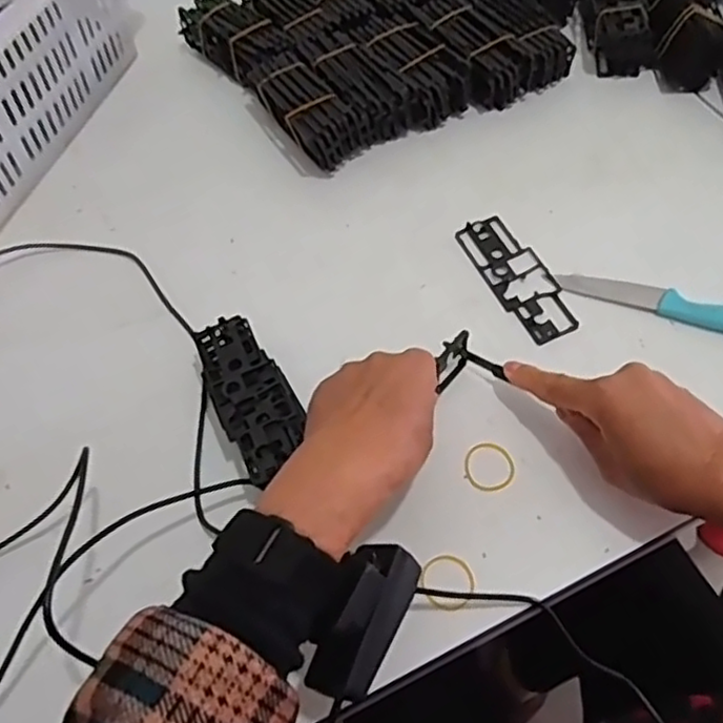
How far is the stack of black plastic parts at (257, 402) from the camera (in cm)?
46.0
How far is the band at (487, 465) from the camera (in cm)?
44.1
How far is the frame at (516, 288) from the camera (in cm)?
52.3
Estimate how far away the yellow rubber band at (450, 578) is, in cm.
40.3
